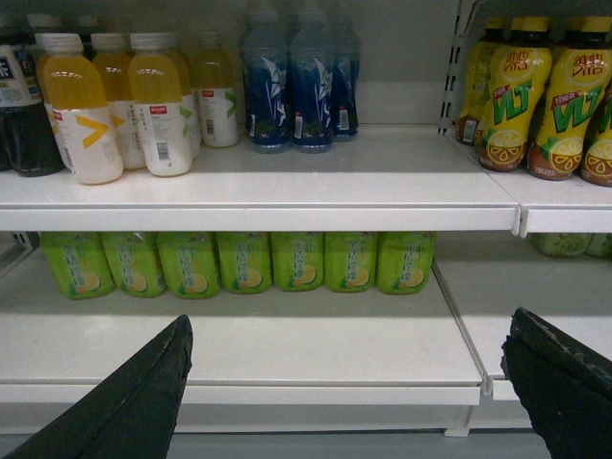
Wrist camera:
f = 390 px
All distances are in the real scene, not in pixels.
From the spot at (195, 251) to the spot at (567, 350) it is 0.642 m.
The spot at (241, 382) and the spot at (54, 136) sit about 0.456 m from each other.
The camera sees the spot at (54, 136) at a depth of 0.566 m.
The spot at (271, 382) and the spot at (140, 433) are 0.536 m apart.
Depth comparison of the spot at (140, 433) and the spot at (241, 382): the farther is the spot at (241, 382).
